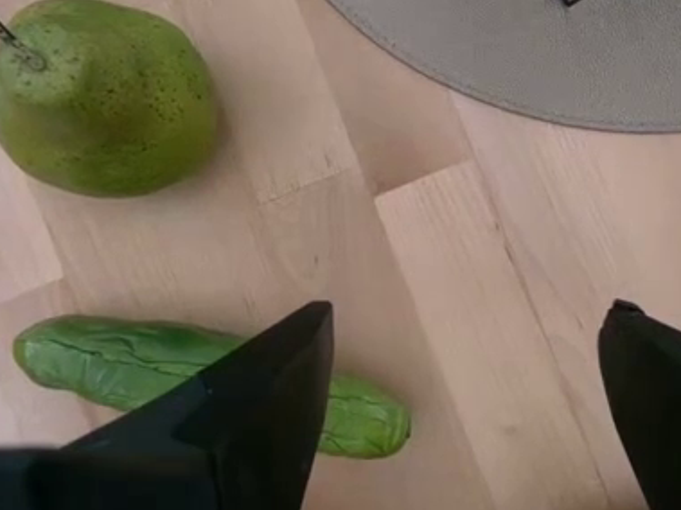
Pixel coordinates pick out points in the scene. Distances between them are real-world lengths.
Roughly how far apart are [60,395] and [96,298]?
0.155ft

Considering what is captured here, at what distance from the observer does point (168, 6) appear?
26.2 centimetres

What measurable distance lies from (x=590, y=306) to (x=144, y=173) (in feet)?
0.611

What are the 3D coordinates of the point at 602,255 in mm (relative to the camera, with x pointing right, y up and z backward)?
(112, 0, -238)

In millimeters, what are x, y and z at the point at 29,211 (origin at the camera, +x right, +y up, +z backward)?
(-137, 20, -278)

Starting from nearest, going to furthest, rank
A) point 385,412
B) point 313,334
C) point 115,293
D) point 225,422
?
point 225,422 < point 313,334 < point 385,412 < point 115,293

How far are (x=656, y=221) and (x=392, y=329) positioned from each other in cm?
12.2

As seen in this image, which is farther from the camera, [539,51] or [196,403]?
[539,51]

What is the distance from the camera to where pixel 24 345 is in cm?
24.3

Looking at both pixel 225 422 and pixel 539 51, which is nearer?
pixel 225 422

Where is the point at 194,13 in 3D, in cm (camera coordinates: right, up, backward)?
(-6.3, 10.6, -26.0)

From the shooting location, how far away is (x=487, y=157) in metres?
0.244

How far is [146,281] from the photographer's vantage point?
0.272m

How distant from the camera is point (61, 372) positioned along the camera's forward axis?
0.237 m

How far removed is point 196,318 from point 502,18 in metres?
0.186

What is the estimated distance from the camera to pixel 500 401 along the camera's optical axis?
0.249 m

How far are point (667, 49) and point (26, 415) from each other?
1.068ft

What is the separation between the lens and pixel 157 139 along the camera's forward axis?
21.4 centimetres

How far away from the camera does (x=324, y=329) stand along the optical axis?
0.315 ft

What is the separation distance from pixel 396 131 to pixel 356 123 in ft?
0.058

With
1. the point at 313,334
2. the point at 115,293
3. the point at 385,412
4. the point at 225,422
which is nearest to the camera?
the point at 225,422

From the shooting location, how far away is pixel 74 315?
0.275 meters

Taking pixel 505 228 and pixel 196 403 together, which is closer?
pixel 196 403
